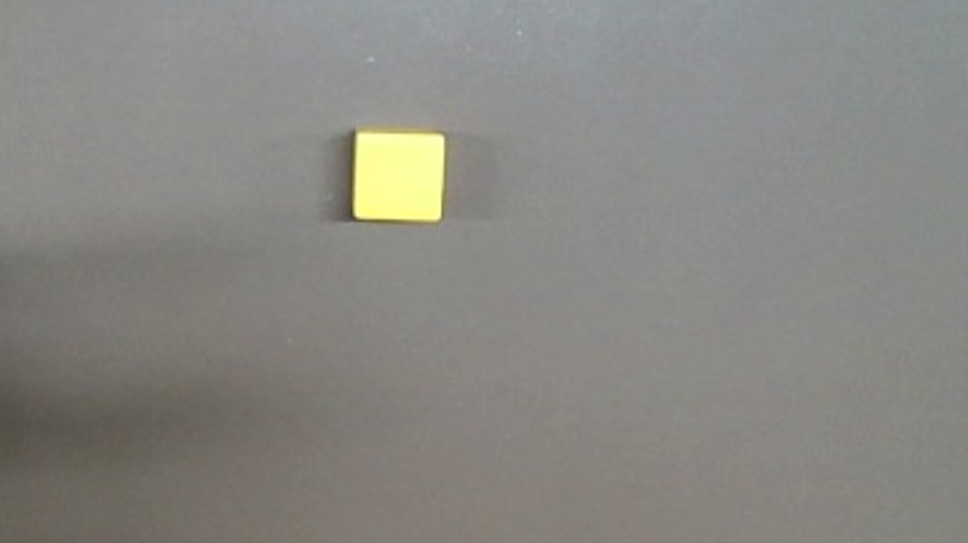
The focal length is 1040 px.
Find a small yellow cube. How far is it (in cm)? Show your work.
Pixel: (397, 167)
Edges: (354, 175), (442, 175)
Apparent span = 442 - 354 = 88 px
True span: about 5.2 cm
Distance = focal length * true span / apparent span = 1040 * 5.2 / 88 = 61.5 cm
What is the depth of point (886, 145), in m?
0.64
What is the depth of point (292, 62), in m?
0.63
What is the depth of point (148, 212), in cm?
64.4
